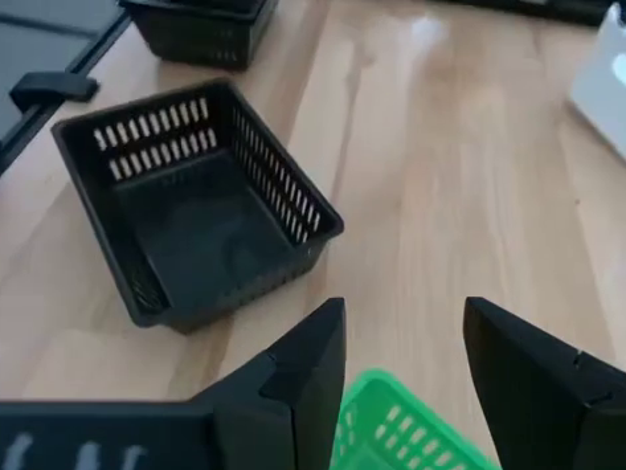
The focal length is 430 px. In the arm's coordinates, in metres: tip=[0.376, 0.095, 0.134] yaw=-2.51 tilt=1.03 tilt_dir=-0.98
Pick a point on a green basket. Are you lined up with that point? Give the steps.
Green basket: pixel (395, 438)
Where the gripper would land if lowered vertically: (370, 429)
Gap right in the picture ≈ 0.011 m
Gap up in the picture ≈ -0.003 m
Picture right, in the arm's axes = (cos(yaw), sin(yaw)) = (cos(-2.51), sin(-2.51)) = (-0.807, -0.590)
Picture up, in the arm's axes = (-sin(yaw), cos(yaw)) = (0.590, -0.807)
Move = gap right × picture right + gap up × picture up = 0.011 × (-0.807, -0.590) + (-0.003) × (0.590, -0.807) = (-0.011, -0.004) m
Target = tip + move = (0.376, 0.095) + (-0.011, -0.004) = (0.365, 0.091) m
Distance to move = √((-0.011)² + (-0.004)²) = 0.012 m
Lined up (within 0.02 m)? 0.012 < 0.02, so yes
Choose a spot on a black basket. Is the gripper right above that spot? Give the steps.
Black basket: pixel (216, 220)
Where the gripper would land if lowered vertically: (370, 429)
Gap right in the picture ≈ -0.102 m
Gap up in the picture ≈ 0.135 m
Picture right, in the arm's axes = (cos(yaw), sin(yaw)) = (cos(-2.51), sin(-2.51)) = (-0.807, -0.590)
Picture up, in the arm's axes = (-sin(yaw), cos(yaw)) = (0.590, -0.807)
Move = gap right × picture right + gap up × picture up = -0.102 × (-0.807, -0.590) + 0.135 × (0.590, -0.807) = (0.162, -0.049) m
Target = tip + move = (0.376, 0.095) + (0.162, -0.049) = (0.538, 0.046) m
Distance to move = √(0.162² + (-0.049)²) = 0.169 m
Lined up (within 0.02 m)? 0.169 ≥ 0.02, so no
